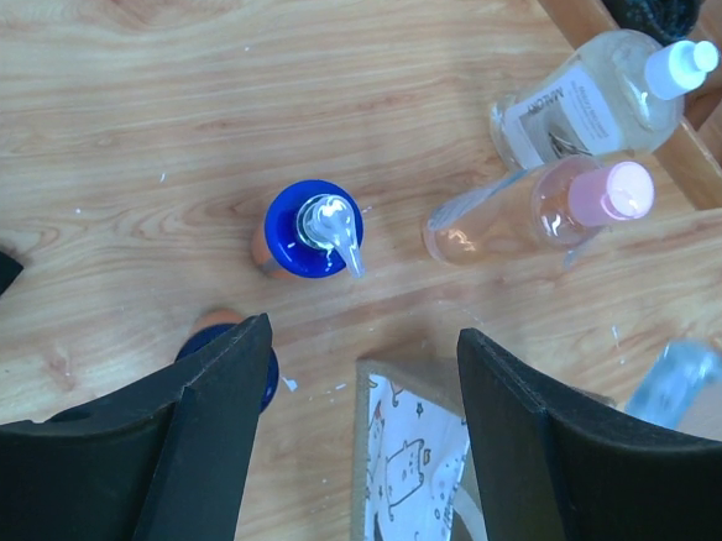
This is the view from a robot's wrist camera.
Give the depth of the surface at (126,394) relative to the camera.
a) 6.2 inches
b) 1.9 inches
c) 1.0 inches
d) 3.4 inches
d
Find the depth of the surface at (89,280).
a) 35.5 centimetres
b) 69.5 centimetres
a
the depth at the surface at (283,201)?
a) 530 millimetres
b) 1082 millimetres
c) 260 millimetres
c
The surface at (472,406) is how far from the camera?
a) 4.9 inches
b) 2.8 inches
a
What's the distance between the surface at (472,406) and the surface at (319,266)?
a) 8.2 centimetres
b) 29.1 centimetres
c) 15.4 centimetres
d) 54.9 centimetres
c
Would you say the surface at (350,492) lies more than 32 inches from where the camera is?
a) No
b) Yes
a
